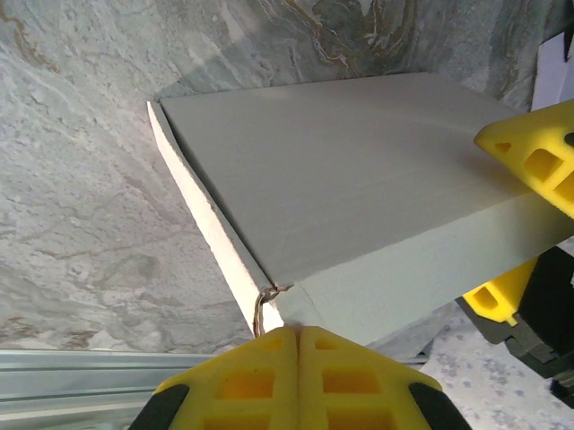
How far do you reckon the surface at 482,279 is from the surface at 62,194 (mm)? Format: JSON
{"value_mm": 197}

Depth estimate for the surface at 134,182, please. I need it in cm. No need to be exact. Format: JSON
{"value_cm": 19}

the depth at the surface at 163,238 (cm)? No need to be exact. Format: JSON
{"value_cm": 22}

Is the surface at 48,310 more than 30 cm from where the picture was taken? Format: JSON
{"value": false}

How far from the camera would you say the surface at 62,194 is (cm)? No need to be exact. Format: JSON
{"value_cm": 18}

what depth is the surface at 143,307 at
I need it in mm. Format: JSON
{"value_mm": 248}

